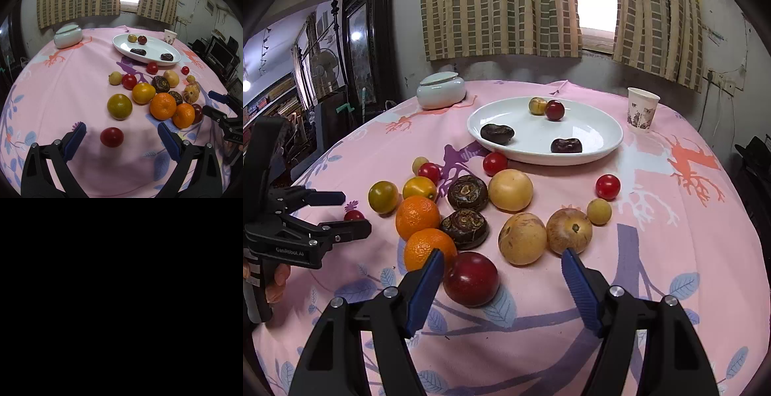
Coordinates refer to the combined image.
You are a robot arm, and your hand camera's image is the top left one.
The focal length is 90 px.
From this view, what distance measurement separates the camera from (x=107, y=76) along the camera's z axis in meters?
0.208

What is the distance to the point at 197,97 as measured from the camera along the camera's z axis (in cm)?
16.1

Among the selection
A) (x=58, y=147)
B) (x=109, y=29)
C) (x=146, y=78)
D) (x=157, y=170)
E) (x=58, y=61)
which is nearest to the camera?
(x=58, y=147)

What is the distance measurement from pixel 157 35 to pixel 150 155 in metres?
0.620

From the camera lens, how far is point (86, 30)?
0.435m

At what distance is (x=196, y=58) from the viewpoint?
0.348m

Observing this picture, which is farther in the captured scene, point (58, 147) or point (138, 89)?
point (138, 89)

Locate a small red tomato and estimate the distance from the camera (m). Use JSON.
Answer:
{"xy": [112, 137], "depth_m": 0.110}

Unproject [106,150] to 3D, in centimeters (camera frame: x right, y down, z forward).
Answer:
(-2.2, 7.7, 11.9)

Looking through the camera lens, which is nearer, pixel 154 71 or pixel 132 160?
pixel 132 160

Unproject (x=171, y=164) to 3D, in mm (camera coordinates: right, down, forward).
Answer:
(80, 108, 104)

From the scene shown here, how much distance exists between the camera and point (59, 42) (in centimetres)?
27.3

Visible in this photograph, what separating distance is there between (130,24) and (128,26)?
0.127ft

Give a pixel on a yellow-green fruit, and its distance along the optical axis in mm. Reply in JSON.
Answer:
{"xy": [119, 106], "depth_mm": 130}

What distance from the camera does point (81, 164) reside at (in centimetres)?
9.9

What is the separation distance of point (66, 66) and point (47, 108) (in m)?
0.132

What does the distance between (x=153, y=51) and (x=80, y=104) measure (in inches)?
12.21

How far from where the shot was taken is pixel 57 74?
200mm

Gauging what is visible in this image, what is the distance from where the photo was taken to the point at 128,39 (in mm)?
338
